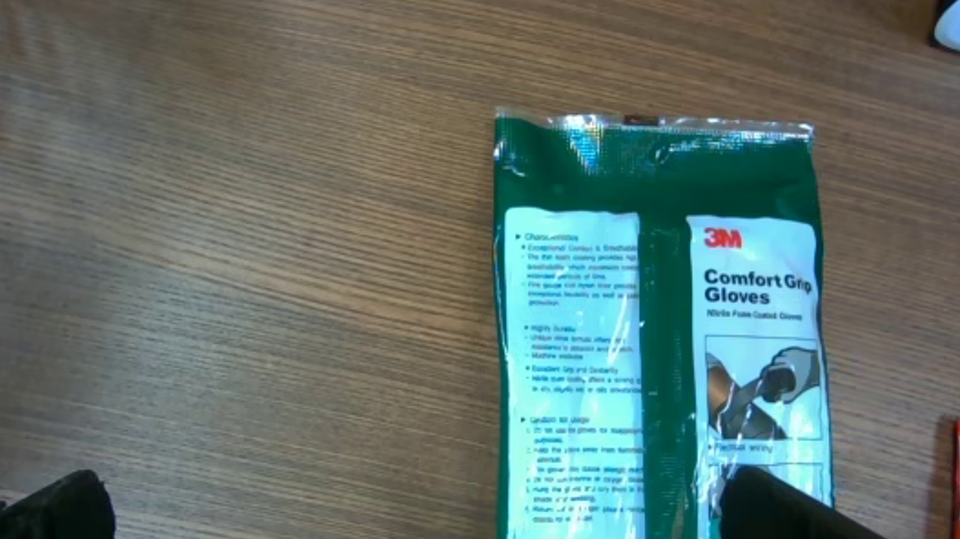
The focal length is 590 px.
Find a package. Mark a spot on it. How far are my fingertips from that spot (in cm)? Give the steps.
Where the fingertips would meet: pixel (415, 504), depth ≈ 9.5 cm
Package: pixel (660, 250), depth ≈ 23.0 cm
Ahead = object depth - fingertip depth = 23.0 - 9.5 = 13.5 cm
Right of the fingertips ≈ 9.4 cm
Down from the fingertips ≈ -5.1 cm
Total distance = √(ahead² + right² + down²) = √(13.5² + 9.4² + (-5.1)²) = 17.2 cm
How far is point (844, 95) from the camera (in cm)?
25.7
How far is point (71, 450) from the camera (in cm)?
22.2
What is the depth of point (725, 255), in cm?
23.0
